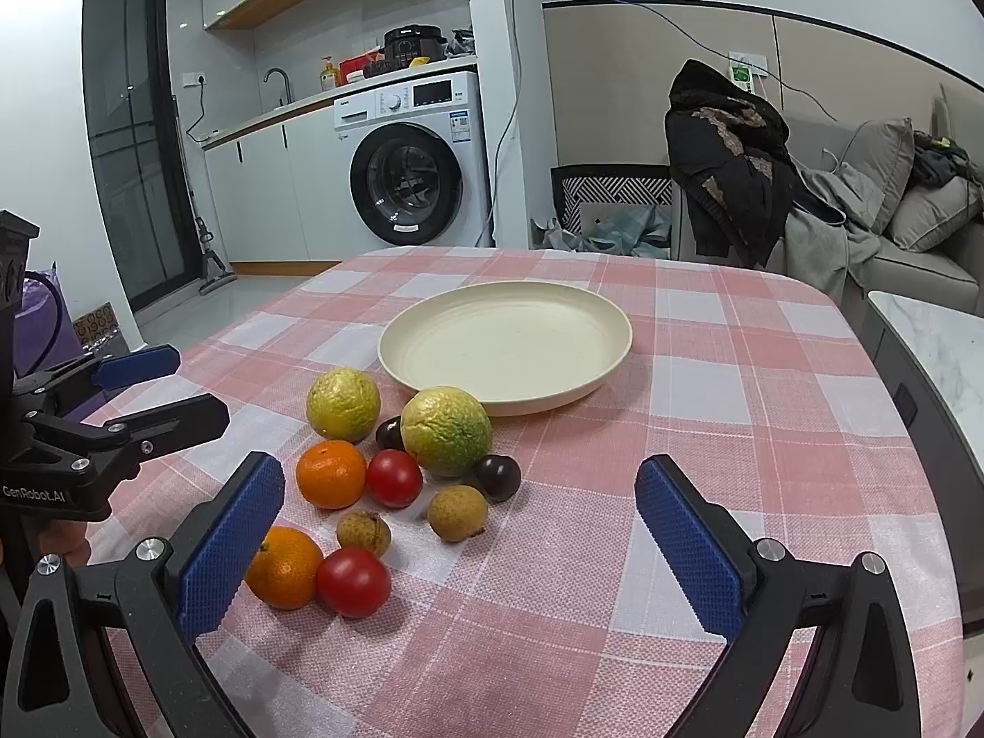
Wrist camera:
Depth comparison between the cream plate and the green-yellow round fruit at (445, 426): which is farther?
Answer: the cream plate
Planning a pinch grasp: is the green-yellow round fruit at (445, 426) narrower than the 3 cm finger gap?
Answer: nope
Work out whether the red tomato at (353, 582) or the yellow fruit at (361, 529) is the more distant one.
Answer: the yellow fruit
